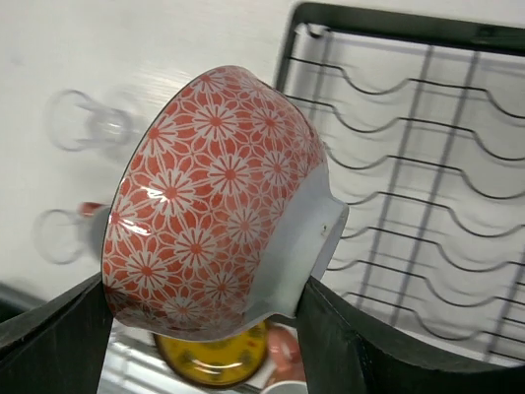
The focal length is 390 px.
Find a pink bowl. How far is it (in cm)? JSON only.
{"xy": [204, 235], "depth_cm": 10.5}
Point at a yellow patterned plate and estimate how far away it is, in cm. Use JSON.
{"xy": [215, 364], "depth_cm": 47.7}
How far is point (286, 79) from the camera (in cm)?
38.7
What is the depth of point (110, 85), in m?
0.468
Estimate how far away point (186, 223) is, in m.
0.105
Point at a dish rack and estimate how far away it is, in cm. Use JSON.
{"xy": [412, 98], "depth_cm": 35.7}
